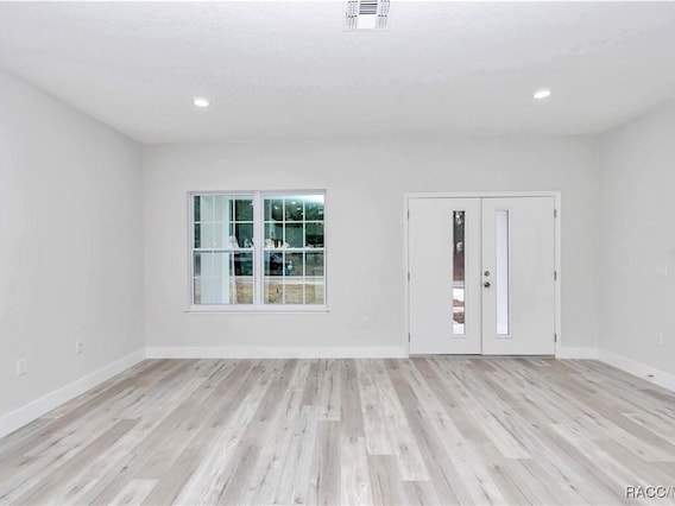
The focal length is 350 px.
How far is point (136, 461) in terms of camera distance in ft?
7.11

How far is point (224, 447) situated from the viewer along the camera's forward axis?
92.0 inches

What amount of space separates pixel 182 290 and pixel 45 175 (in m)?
1.94

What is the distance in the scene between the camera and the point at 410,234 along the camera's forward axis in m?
4.39

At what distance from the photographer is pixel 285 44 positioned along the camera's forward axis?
233cm

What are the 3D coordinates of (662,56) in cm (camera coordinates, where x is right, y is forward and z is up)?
(230, 254, 139)

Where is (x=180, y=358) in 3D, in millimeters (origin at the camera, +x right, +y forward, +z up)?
(-1970, 4394, -1313)

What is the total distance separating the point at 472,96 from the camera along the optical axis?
3166 mm

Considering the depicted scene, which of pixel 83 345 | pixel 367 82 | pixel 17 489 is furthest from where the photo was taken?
pixel 83 345

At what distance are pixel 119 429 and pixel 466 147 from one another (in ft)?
14.7

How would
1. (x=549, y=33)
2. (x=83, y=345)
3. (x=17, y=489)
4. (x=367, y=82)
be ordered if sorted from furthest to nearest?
(x=83, y=345)
(x=367, y=82)
(x=549, y=33)
(x=17, y=489)

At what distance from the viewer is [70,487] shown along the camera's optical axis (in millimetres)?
1927

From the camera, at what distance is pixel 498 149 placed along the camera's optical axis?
14.3 ft

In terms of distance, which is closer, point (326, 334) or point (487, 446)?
point (487, 446)

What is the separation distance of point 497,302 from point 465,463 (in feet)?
8.54

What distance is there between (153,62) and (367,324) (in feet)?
11.1

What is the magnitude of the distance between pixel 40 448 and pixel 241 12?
3055 mm

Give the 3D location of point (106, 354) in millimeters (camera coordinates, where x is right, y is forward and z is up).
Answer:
(-2442, 3702, -1072)

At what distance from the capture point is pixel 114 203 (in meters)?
3.87

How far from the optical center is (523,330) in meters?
4.36

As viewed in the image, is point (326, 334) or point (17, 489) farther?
point (326, 334)

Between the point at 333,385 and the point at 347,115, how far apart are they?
8.82 ft
